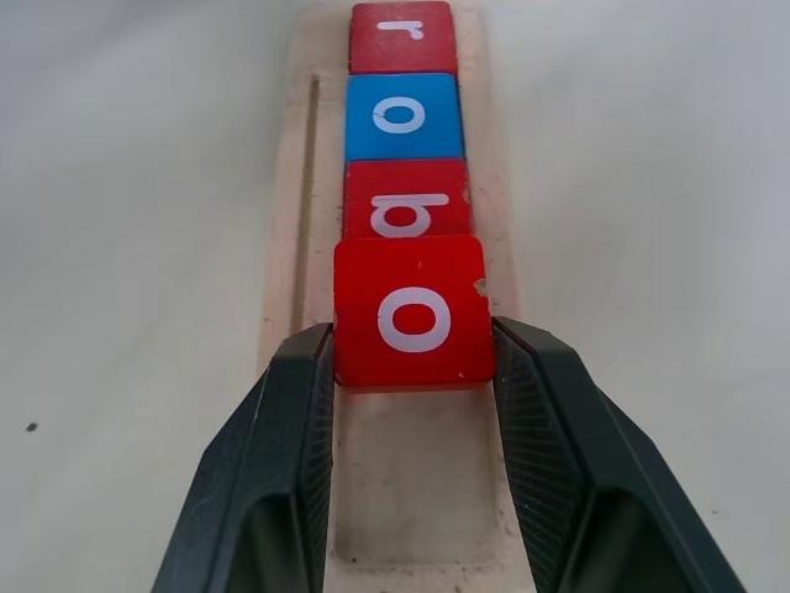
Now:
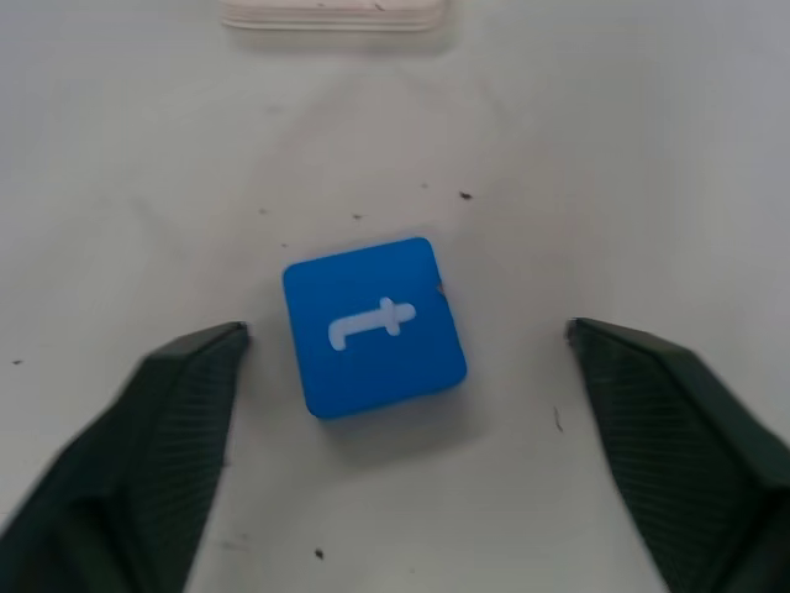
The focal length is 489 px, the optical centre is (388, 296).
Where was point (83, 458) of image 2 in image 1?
on the gripper
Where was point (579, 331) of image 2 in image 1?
on the gripper
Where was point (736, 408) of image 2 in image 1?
on the gripper
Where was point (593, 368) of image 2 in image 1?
on the gripper
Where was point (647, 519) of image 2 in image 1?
on the gripper
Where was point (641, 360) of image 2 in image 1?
on the gripper
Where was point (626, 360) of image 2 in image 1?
on the gripper
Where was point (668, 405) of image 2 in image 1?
on the gripper
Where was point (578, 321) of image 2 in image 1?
on the gripper
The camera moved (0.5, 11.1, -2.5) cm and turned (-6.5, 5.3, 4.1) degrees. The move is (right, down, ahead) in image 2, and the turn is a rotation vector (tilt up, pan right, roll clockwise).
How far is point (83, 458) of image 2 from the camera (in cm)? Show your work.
Match in image 1: it moves with the camera, so can't triangulate
Depth ≈ 6.2 cm
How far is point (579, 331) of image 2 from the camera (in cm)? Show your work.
Match in image 1: it moves with the camera, so can't triangulate
Depth ≈ 10.1 cm
